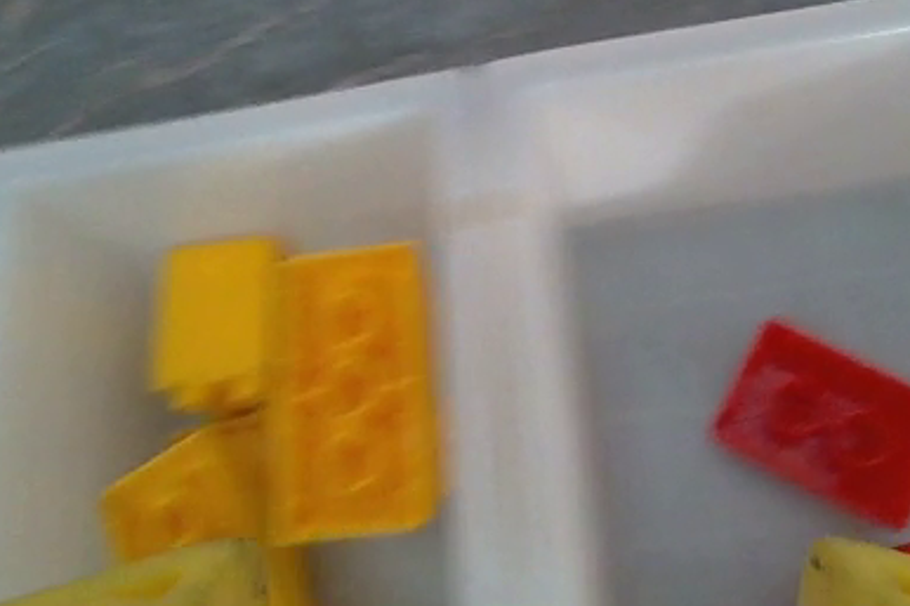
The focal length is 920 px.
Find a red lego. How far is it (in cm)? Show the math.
Location: (847, 432)
Endpoints: (804, 488), (863, 363)
Size in the image = sqrt((863 - 804)^2 + (488 - 363)^2) = 138 px
Physical size: about 3.3 cm
Depth = focal length * physical size / size in the image = 920 * 3.3 / 138 = 22.0 cm
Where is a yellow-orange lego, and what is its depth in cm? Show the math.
Location: (357, 470)
Endpoints: (348, 252), (355, 537)
Size in the image = sqrt((355 - 348)^2 + (537 - 252)^2) = 285 px
Physical size: about 6.3 cm
Depth = focal length * physical size / size in the image = 920 * 6.3 / 285 = 20.3 cm
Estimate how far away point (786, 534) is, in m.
0.228
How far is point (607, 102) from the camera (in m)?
0.195
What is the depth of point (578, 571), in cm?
16.4
